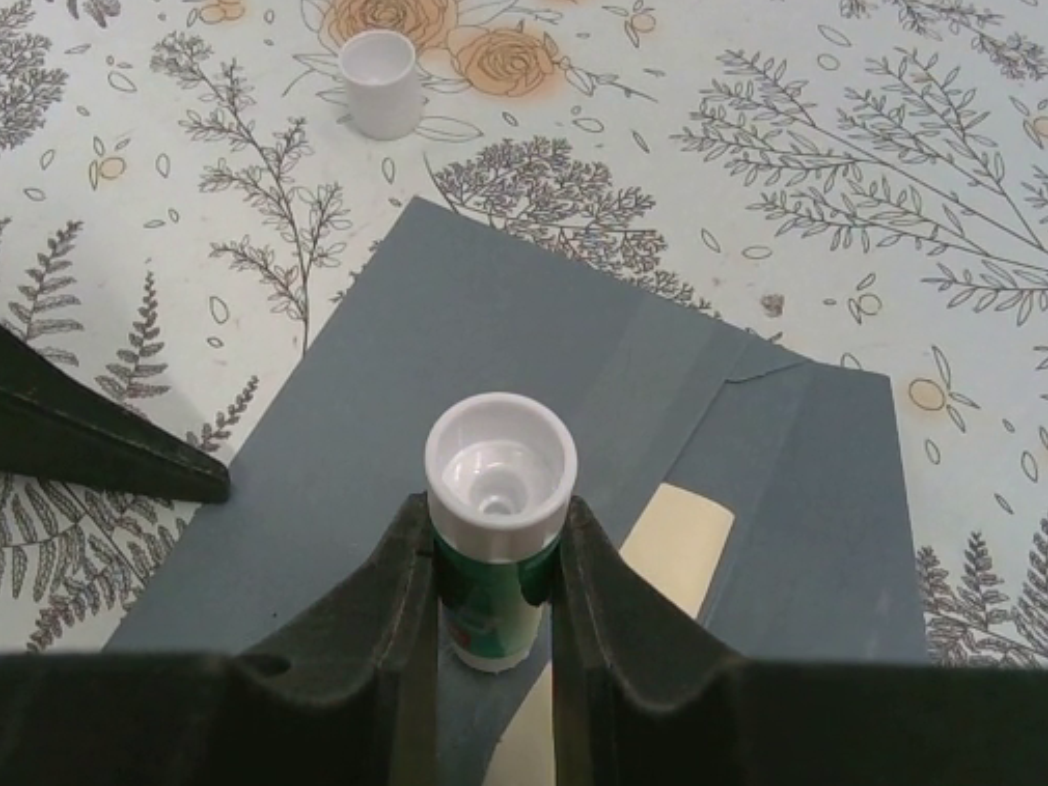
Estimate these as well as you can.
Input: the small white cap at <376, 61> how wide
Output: 2.0 centimeters
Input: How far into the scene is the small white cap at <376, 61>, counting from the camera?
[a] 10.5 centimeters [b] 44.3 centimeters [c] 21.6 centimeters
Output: c
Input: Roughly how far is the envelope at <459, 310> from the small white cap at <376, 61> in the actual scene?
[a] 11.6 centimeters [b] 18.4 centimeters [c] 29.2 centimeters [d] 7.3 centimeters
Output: d
